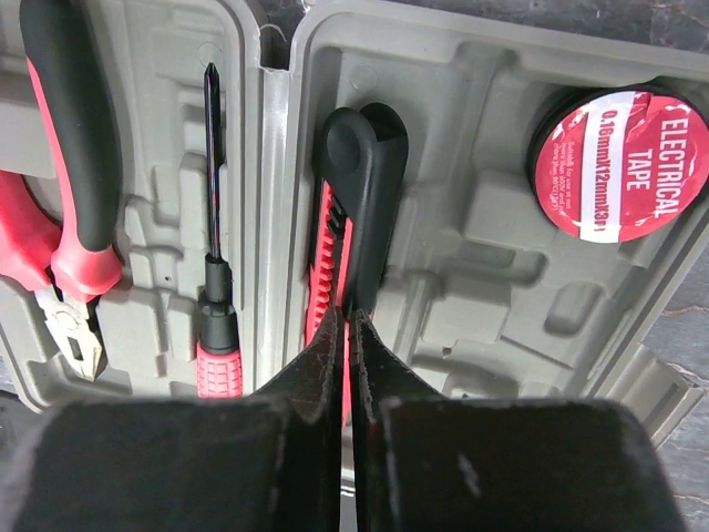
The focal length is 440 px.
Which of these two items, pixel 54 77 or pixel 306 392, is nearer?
pixel 306 392

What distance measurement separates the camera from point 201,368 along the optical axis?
182 millimetres

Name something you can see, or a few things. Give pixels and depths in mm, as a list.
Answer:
- pliers (70, 222): 152 mm
- electrical tape roll (618, 163): 117 mm

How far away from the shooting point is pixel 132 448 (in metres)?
0.032

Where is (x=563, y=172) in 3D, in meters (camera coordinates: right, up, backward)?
(0.059, 0.027, -0.121)

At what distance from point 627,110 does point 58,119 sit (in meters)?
0.163

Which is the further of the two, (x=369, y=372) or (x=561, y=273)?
(x=561, y=273)

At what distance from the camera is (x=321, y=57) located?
12.0cm

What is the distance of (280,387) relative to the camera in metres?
0.084

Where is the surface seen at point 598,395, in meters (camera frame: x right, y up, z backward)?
(0.100, -0.052, -0.175)

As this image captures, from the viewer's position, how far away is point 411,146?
0.137 metres

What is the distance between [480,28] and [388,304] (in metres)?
0.092

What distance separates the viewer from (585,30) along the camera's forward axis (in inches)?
4.69

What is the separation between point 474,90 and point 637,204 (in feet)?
0.184

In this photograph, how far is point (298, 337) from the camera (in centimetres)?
16.6

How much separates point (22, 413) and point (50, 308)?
13.1 cm

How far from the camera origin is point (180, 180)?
0.143 m

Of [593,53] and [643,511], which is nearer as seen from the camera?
[643,511]
